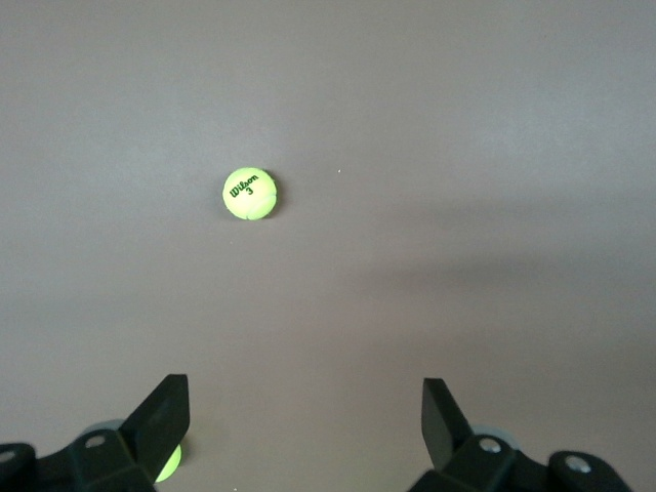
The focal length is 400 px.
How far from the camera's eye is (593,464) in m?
0.100

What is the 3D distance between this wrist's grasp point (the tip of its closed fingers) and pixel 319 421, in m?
0.497

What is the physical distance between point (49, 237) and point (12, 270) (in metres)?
0.077

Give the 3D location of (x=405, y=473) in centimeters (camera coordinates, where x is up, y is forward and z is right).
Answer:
(-35.7, 63.3, 11.9)

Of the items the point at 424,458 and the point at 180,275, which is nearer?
the point at 180,275

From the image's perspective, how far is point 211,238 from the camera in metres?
0.567

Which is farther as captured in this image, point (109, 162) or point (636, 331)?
point (636, 331)

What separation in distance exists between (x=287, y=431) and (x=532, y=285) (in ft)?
1.420

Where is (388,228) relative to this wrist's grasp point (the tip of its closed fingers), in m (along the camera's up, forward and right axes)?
(0.094, 0.401, 0.092)

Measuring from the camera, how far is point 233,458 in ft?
2.062

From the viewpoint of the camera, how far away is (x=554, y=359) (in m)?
0.600

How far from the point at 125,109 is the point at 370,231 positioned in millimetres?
375

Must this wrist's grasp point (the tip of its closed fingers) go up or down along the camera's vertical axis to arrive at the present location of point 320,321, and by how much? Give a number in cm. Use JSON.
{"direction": "down", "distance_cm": 4.3}

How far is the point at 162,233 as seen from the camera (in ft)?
1.856

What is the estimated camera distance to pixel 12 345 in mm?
595

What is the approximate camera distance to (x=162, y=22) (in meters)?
0.518

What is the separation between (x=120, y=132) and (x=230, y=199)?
19.3cm

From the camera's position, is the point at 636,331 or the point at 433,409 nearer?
the point at 433,409

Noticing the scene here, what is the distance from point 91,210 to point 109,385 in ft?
0.883

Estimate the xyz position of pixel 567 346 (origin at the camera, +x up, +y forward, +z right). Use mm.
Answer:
(-146, 596, 357)

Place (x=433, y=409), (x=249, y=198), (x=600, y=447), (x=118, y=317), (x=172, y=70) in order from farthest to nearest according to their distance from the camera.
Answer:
(x=600, y=447)
(x=118, y=317)
(x=172, y=70)
(x=249, y=198)
(x=433, y=409)

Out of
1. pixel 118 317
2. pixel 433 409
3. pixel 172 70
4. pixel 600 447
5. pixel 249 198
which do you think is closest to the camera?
pixel 433 409

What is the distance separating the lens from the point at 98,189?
55.5 cm

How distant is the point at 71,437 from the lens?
621mm

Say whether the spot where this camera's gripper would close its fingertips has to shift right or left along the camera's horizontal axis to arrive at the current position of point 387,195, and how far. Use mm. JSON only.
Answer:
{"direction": "right", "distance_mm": 90}

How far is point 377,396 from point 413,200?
30.2 centimetres

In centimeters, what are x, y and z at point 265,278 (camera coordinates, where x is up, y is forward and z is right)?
(-4.0, 57.7, -9.5)
